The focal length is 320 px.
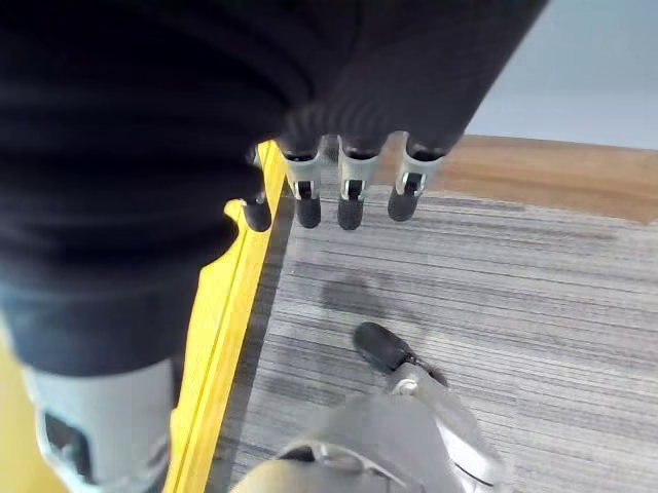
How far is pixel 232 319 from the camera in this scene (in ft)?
1.429

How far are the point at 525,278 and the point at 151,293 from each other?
0.662 m

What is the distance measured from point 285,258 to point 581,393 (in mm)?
561

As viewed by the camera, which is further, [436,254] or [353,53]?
[436,254]

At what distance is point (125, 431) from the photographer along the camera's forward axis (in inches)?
2.78

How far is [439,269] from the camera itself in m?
0.616

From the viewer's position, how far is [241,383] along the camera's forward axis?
0.633 m

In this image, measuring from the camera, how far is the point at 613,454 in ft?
1.618

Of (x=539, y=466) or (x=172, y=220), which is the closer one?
(x=172, y=220)

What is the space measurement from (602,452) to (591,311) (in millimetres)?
218

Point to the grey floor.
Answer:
(494, 298)

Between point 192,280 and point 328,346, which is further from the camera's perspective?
point 328,346

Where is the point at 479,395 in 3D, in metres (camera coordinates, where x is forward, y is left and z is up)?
(0.553, -0.282, -0.226)

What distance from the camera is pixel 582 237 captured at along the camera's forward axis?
578mm

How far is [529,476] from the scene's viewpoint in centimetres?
51.2

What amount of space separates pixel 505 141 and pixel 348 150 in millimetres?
471

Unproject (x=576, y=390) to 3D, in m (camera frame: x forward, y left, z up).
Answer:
(0.525, -0.425, -0.207)

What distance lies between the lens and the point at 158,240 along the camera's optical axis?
0.060m
